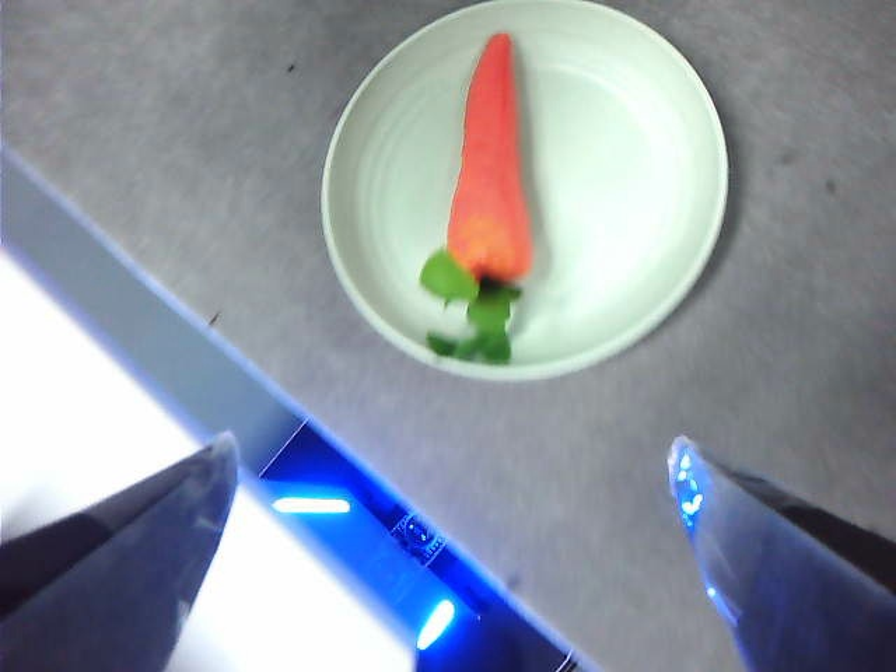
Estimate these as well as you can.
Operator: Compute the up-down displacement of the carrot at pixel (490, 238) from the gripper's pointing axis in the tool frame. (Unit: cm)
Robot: up: 1.0
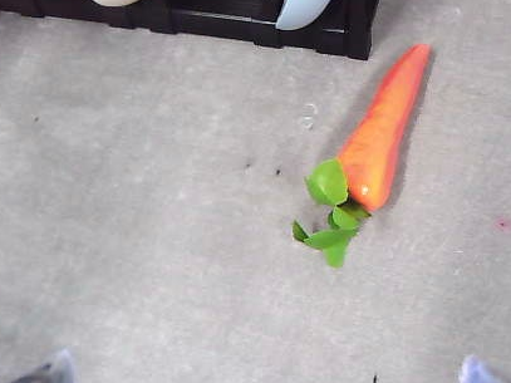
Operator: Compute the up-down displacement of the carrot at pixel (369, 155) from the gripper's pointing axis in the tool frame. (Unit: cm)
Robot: up: 0.4
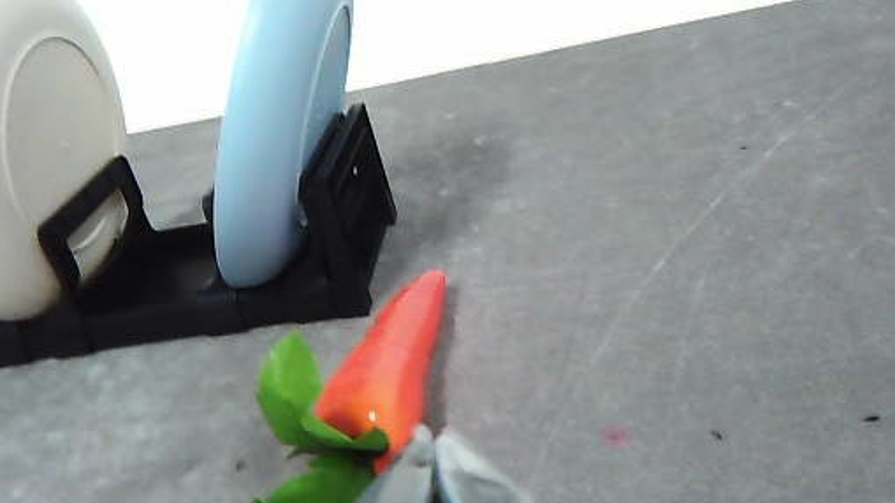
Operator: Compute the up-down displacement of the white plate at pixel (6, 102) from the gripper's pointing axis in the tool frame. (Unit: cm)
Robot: up: 2.3
